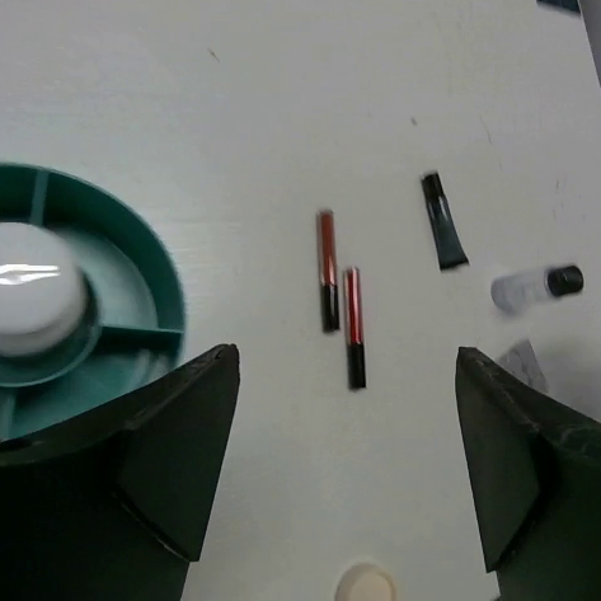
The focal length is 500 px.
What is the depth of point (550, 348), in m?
0.58
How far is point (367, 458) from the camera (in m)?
0.42
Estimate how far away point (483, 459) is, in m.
0.11
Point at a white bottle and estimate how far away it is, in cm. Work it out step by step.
Pixel: (515, 292)
Endpoints: (493, 299), (583, 279)
Span in pixels = sqrt((583 - 493)^2 + (299 - 279)^2) = 92 px
Physical span: about 9.4 cm
Distance = focal length * physical span / span in pixels = 500 * 9.4 / 92 = 51.1 cm
